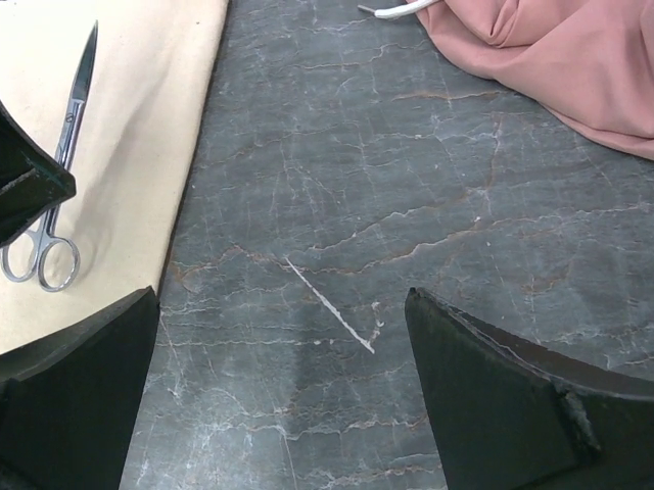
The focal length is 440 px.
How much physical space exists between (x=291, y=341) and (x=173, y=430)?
0.074m

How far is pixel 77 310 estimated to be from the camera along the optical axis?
0.240m

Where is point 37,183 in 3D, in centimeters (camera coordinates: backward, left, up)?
(-21.0, 14.7, 3.1)

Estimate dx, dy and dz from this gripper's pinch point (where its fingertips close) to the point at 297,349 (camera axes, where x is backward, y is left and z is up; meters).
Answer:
(-0.073, -0.001, -0.035)

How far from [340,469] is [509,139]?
190mm

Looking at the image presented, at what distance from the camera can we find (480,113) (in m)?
0.257

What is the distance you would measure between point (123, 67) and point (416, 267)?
0.247 m

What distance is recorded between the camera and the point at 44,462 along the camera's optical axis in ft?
0.246

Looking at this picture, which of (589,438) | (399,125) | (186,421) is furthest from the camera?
(399,125)

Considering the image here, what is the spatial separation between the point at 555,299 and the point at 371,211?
0.097m

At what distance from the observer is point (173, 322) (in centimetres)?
23.5

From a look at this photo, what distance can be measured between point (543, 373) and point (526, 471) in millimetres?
17

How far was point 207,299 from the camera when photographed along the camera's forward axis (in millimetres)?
237

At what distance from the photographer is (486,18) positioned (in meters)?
0.250

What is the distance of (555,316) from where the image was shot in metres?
0.213

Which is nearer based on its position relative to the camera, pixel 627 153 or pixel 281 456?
pixel 281 456

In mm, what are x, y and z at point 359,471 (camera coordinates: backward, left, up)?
(-199, -14, -101)

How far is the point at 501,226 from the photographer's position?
9.14 inches

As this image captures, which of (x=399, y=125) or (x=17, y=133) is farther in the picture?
(x=399, y=125)

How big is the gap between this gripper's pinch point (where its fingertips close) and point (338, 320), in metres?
0.082

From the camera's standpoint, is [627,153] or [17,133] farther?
[627,153]

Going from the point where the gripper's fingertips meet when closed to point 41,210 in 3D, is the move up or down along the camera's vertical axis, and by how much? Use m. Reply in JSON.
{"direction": "up", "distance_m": 0.035}

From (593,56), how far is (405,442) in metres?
0.206

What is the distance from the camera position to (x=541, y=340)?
0.690ft

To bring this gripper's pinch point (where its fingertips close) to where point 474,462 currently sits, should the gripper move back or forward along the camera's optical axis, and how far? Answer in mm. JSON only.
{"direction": "back", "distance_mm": 49}

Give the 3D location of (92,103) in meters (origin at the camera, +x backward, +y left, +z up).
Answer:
(-0.296, 0.165, 0.100)

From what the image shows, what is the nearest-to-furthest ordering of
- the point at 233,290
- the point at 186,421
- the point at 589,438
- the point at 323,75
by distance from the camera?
the point at 589,438, the point at 186,421, the point at 233,290, the point at 323,75
